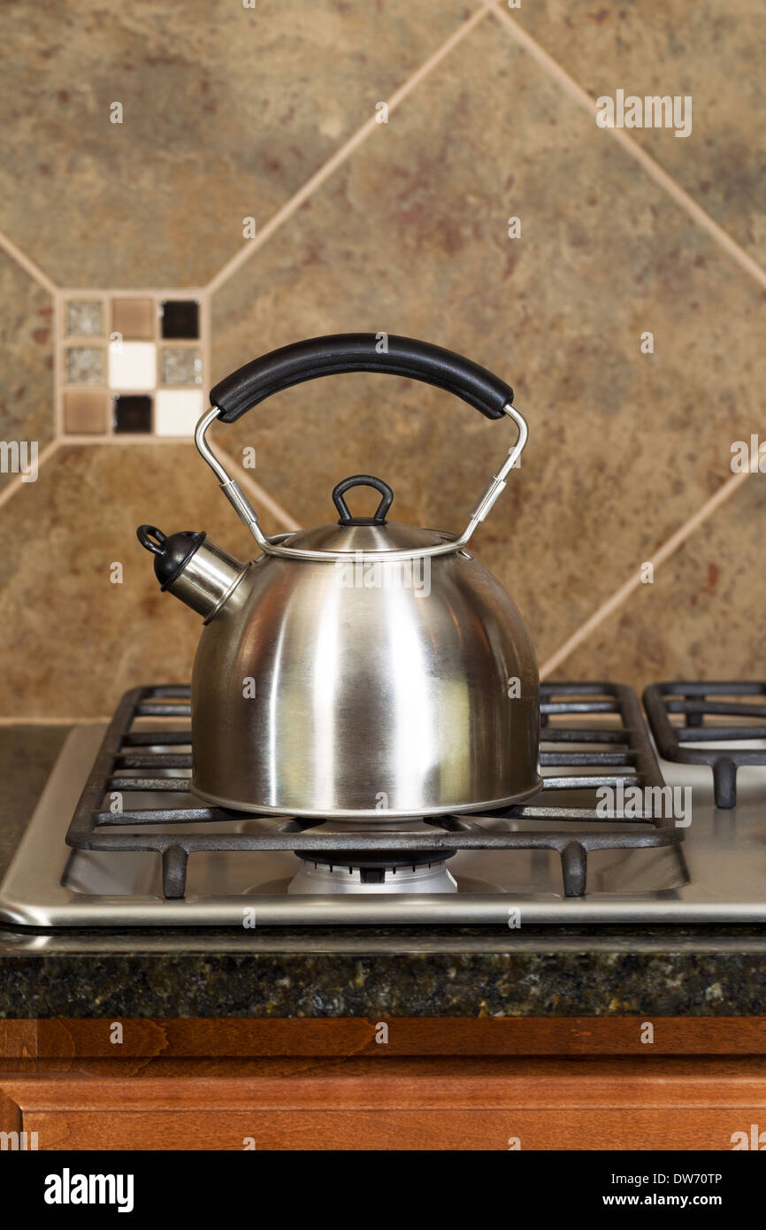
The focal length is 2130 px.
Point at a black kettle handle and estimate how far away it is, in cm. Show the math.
Pixel: (358, 360)
Opposite edges: (210, 390), (503, 380)
Apparent size = sqrt((503 - 210)**2 + (390 - 380)**2) = 293 px
True size ~ 16.8 cm
Depth = focal length * true size / apparent size = 2130 * 16.8 / 293 = 122.1 cm
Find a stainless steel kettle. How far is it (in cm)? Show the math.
Pixel: (356, 633)
Opposite edges: (318, 337), (378, 820)
Apparent size = sqrt((378 - 318)**2 + (820 - 337)**2) = 487 px
True size ~ 26.6 cm
Depth = focal length * true size / apparent size = 2130 * 26.6 / 487 = 116.3 cm
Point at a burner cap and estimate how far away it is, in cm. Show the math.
Pixel: (374, 861)
Opposite edges: (299, 857), (451, 857)
Apparent size = 451 - 299 = 152 px
True size ~ 8.3 cm
Depth = focal length * true size / apparent size = 2130 * 8.3 / 152 = 116.3 cm
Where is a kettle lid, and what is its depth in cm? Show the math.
Pixel: (365, 526)
Opposite edges: (292, 534), (451, 535)
Apparent size = sqrt((451 - 292)**2 + (535 - 534)**2) = 159 px
True size ~ 9.0 cm
Depth = focal length * true size / apparent size = 2130 * 9.0 / 159 = 120.6 cm
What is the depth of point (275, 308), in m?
1.571
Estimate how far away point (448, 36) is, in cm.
155.4
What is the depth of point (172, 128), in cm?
155.6
